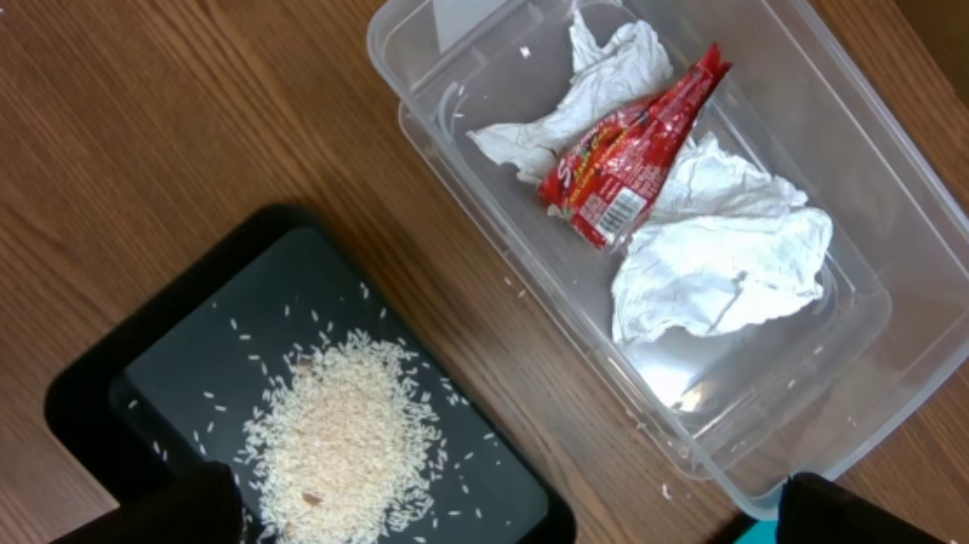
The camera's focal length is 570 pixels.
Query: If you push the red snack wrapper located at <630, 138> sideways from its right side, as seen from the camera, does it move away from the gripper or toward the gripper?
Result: Toward the gripper.
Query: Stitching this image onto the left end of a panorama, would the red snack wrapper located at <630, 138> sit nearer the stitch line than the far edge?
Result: Yes.
